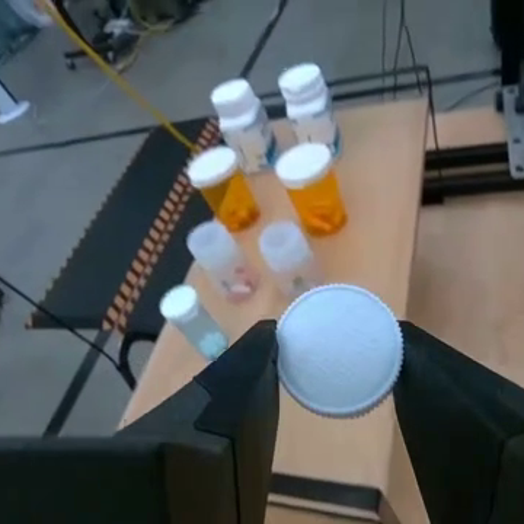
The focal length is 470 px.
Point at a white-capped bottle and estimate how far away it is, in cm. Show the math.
Pixel: (339, 350)
Endpoints: (339, 284), (339, 418)
Size in pixels = 418 − 284 = 134 px
True size ≈ 2.6 cm
Distance = focal length × true size / size in pixels = 470 × 2.6 / 134 = 9.1 cm
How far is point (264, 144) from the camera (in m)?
0.466
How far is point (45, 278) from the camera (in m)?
2.223
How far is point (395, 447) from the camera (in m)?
0.269
